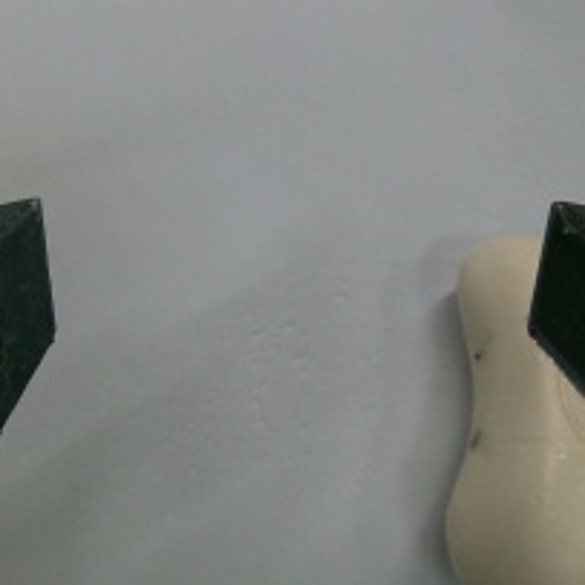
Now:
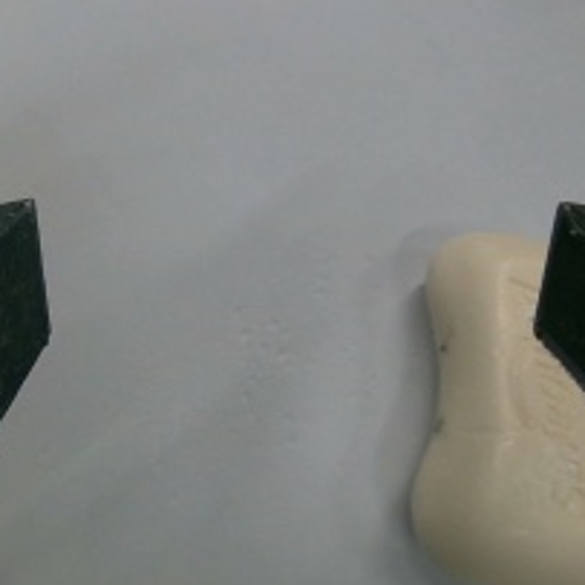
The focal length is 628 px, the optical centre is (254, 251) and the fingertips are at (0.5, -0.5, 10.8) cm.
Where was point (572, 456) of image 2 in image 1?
out of view
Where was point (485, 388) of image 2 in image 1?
[530, 395]
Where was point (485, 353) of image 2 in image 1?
[528, 357]
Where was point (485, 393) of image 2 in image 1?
[530, 401]
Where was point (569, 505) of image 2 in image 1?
out of view
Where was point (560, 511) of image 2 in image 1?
out of view
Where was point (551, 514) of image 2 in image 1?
out of view
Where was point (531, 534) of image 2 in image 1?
out of view
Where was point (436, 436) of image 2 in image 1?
[473, 452]
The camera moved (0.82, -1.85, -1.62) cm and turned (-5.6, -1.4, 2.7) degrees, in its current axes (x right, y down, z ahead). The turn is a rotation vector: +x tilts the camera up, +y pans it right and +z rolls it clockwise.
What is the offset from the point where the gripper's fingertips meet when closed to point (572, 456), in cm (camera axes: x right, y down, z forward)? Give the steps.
In image 1: out of view, so can't triangulate
Estimated depth ~ 14.6 cm
Right of the camera = (x - centre x) * depth / focal length = (572 - 254) * 14.6 / 628 = 7.4 cm
Down from the camera = (y - centre y) * depth / focal length = (456 - 251) * 14.6 / 628 = 4.8 cm
Offset = (right, down, depth) - fingertips = (7.4, 4.8, 14.6) - (0.5, -0.5, 10.8) = (6.9, 5.3, 3.8) cm
Would the fingertips close on that exact spot? no
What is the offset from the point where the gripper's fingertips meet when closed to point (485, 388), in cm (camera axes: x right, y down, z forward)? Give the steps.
In image 1: (530, 395)
Lens distortion: small
Corrected for the turn = (530, 395) rotated by (5.6, 1.4, -2.7) degrees = (549, 320)
Parallax in y = 320 - 388 = -68 px
Pixels from centre = 320 - 251 = 69 px
Depth = (focal length * move down - pixels from centre * move ahead) / parallax = (628 * (-1.85) - 69 * (-1.62)) / (-68) = (-1161.8 - (-111.78)) / (-68) = -1050.02 / (-68) = 15.4 cm
Right of the camera = (x - centre x) * depth / focal length = (485 - 254) * 15.4 / 628 = 5.7 cm
Down from the camera = (y - centre y) * depth / focal length = (388 - 251) * 15.4 / 628 = 3.4 cm
Offset = (right, down, depth) - fingertips = (5.7, 3.4, 15.4) - (0.5, -0.5, 10.8) = (5.2, 3.9, 4.6) cm
Would the fingertips close on that exact spot? no
